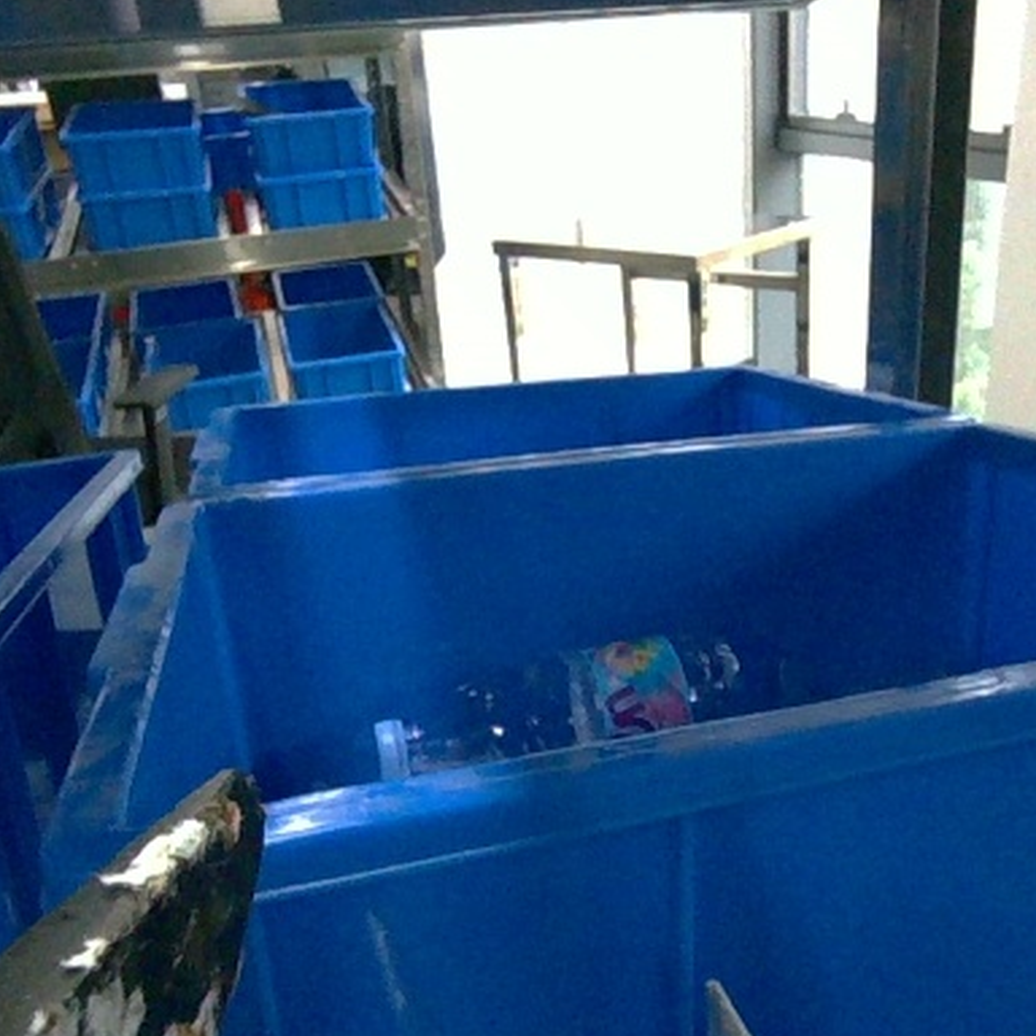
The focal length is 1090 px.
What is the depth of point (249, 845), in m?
0.10
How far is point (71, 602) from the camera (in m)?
0.61
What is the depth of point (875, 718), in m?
0.27
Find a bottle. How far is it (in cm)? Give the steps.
Location: (638, 683)
Edge pixels: (376, 734), (745, 666)
Span in the image = sqrt((745 - 376)^2 + (734 - 666)^2) = 375 px
Real span ≈ 19.8 cm
Depth = focal length * real span / span in the image = 1090 * 19.8 / 375 = 57.6 cm
